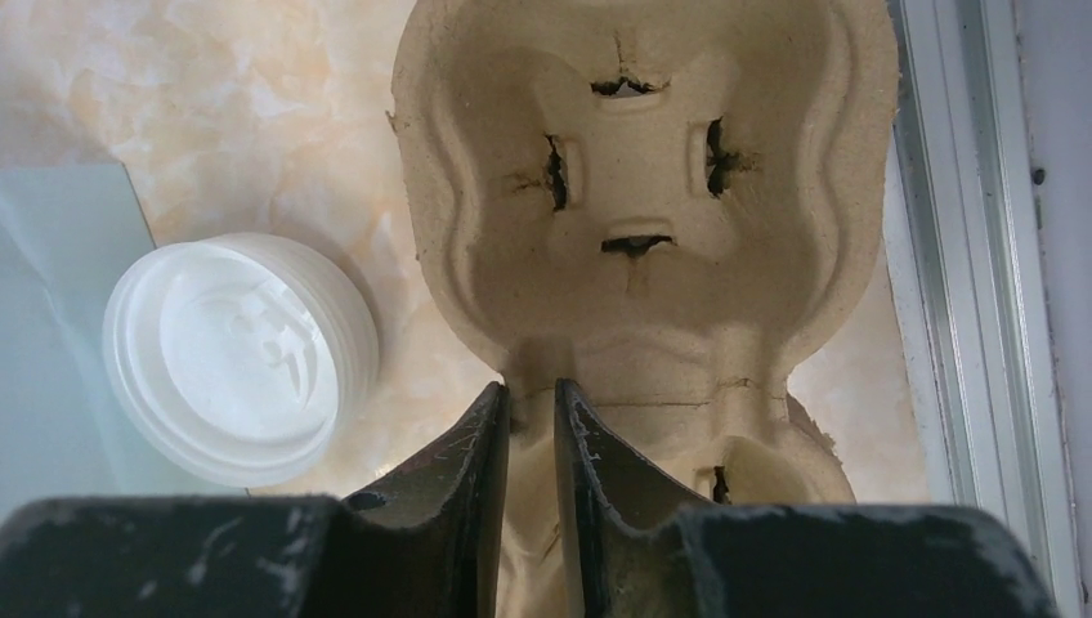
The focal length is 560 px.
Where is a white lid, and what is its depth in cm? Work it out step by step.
Position in the image: (229, 344)
Opposite edges: (126, 271), (335, 420)
Span in the image = sqrt((335 - 126)^2 + (420 - 271)^2) = 257 px
Physical span ≈ 8.8 cm
Depth = focal length * physical span / span in the image = 560 * 8.8 / 257 = 19.2 cm
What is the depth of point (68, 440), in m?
0.187
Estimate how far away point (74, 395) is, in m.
0.191
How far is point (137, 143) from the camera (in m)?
0.224
